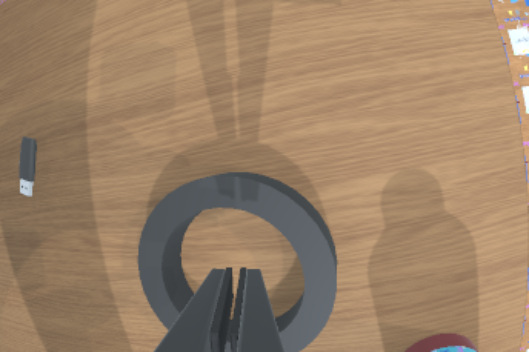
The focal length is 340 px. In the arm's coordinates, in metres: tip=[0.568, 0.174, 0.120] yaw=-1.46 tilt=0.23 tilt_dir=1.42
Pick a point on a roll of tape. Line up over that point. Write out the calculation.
Roll of tape: pixel (257, 200)
Spot straight below the gripper: (271, 237)
Offset right in the image ~ -0.002 m
Offset up in the image ~ 0.023 m
Image right, in the arm's axes = (cos(yaw), sin(yaw)) = (cos(-1.46), sin(-1.46)) = (0.111, -0.994)
Image up, in the arm's axes = (-sin(yaw), cos(yaw)) = (0.994, 0.111)
Move = offset right * image right + offset up * image up = -0.002 * (0.111, -0.994) + 0.023 * (0.994, 0.111) = (0.023, 0.005) m
Target = tip + move = (0.568, 0.174) + (0.023, 0.005) = (0.591, 0.179) m
Length of the move = sqrt(0.023**2 + 0.005**2) = 0.024 m
Lined up before moving (within 0.02 m)? 0.024 >= 0.02, so no
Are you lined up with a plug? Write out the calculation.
Plug: pixel (26, 165)
Spot straight below the gripper: (271, 237)
Offset right in the image ~ -0.186 m
Offset up in the image ~ 0.034 m
Image right, in the arm's axes = (cos(yaw), sin(yaw)) = (cos(-1.46), sin(-1.46)) = (0.111, -0.994)
Image up, in the arm's axes = (-sin(yaw), cos(yaw)) = (0.994, 0.111)
Move = offset right * image right + offset up * image up = -0.186 * (0.111, -0.994) + 0.034 * (0.994, 0.111) = (0.013, 0.189) m
Target = tip + move = (0.568, 0.174) + (0.013, 0.189) = (0.581, 0.363) m
Length of the move = sqrt(0.013**2 + 0.189**2) = 0.189 m
Lined up (within 0.02 m)? 0.189 >= 0.02, so no
